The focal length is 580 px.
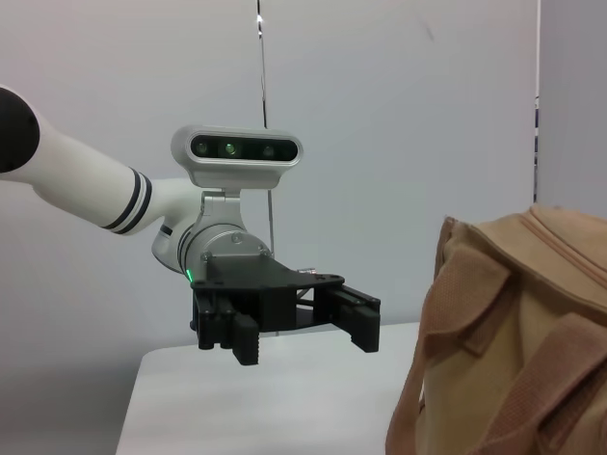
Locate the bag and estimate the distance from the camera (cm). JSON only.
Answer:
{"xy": [514, 334], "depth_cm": 36.5}

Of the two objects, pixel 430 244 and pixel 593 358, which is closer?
pixel 593 358

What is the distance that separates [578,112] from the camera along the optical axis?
0.803 meters

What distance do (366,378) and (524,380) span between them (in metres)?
0.423

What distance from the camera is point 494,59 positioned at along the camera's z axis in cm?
86.0

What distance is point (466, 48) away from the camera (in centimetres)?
85.2

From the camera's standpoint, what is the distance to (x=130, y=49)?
79.9cm

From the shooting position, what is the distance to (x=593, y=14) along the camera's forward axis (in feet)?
2.495

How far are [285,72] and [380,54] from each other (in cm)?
13.8

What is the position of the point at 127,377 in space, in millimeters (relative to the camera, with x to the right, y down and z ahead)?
(-254, 217, 850)

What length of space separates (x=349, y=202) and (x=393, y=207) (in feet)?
0.226

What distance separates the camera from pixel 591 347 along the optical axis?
0.988 feet

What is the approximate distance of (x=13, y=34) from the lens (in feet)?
2.547

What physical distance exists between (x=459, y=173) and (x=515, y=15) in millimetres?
238

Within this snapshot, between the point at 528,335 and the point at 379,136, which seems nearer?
the point at 528,335

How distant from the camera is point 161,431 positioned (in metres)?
0.637

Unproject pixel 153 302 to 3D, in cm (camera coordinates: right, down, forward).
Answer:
(-21.4, 10.7, 83.7)

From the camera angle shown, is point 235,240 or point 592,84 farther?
point 592,84
